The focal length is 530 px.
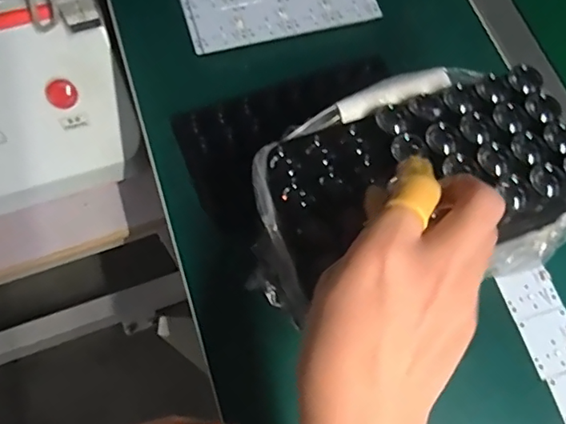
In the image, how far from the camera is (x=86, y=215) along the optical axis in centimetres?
73.0

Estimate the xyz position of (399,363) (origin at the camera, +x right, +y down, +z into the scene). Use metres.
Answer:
(0.049, 0.063, 0.215)

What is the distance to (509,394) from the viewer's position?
38.8 centimetres

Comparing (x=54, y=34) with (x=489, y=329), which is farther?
(x=54, y=34)

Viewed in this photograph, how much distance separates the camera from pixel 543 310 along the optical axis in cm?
40.9

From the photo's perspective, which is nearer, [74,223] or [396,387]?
[396,387]

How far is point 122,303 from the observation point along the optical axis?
3.338 feet

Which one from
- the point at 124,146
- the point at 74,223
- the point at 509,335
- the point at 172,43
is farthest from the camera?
the point at 74,223

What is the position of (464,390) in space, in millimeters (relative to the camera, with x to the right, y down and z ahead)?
(140, 138, 394)

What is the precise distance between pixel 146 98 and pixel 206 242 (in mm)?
164

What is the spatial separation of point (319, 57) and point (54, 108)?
0.945 ft

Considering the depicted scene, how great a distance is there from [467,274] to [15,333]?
0.955 meters

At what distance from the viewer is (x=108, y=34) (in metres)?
0.558

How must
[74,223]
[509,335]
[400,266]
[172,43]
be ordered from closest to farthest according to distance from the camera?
[400,266]
[509,335]
[172,43]
[74,223]

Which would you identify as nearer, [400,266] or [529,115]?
[400,266]

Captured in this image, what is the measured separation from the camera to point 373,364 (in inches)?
8.45

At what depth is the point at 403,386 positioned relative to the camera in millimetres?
217

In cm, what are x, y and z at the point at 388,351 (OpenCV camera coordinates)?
(4.4, 5.8, 21.5)

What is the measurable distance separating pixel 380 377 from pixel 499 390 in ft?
0.743

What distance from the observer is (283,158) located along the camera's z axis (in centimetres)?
33.4

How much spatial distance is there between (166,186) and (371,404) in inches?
11.33

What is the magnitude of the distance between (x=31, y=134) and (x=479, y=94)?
0.469 m

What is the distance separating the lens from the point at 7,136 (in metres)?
0.588
